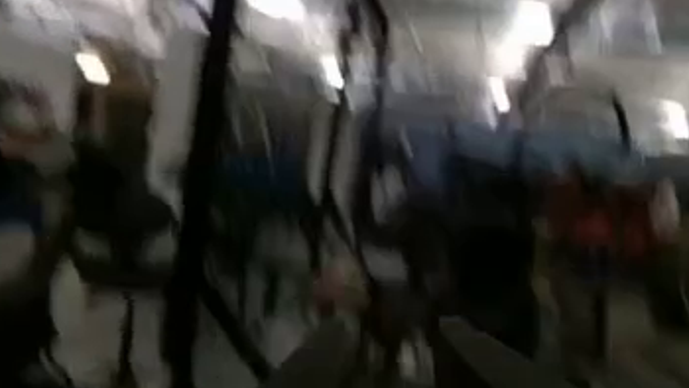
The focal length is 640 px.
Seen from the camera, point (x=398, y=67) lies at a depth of 4.238 m.
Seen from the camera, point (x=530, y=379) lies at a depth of 0.081 m.
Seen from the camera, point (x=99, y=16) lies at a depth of 3.977 m.
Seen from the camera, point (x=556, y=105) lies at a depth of 4.258 m.
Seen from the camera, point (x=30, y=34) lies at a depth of 3.791 m.
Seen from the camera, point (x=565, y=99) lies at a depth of 4.257 m.
